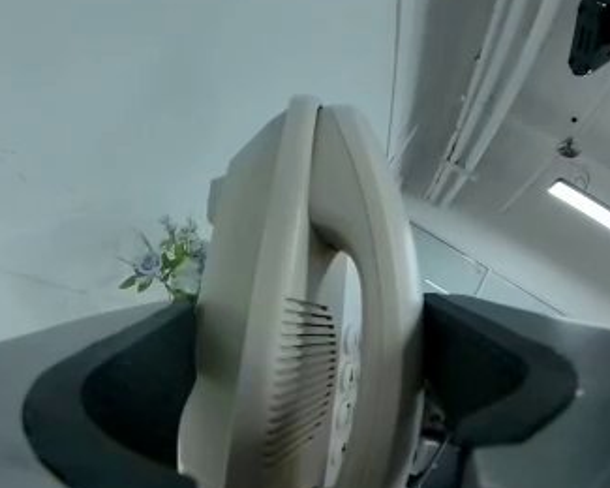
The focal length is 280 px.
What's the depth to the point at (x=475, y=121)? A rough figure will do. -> 1.76 meters
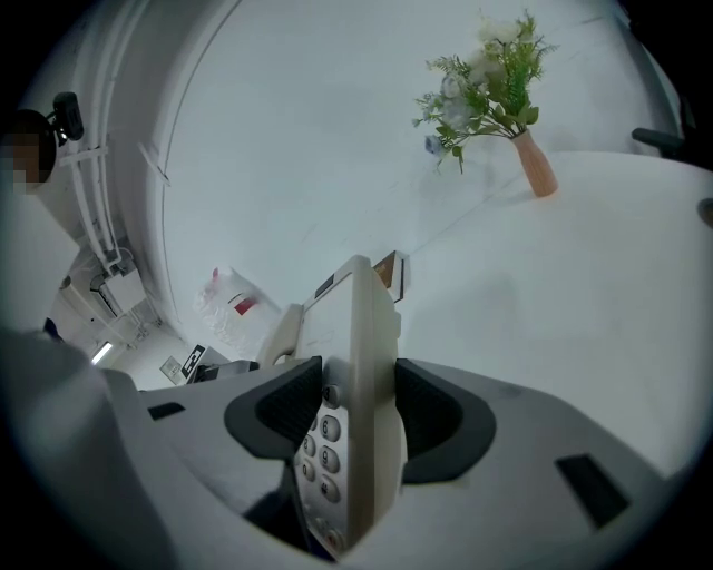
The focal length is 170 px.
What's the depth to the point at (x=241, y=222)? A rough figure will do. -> 0.65 meters
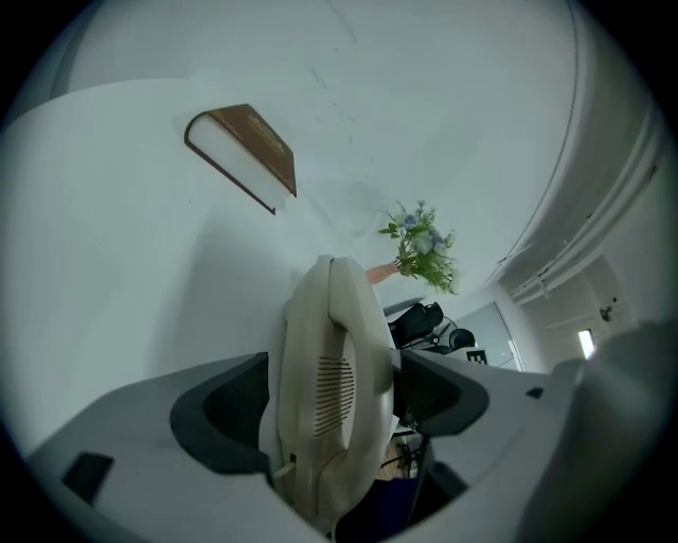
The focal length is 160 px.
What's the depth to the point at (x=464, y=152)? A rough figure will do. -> 0.37 meters
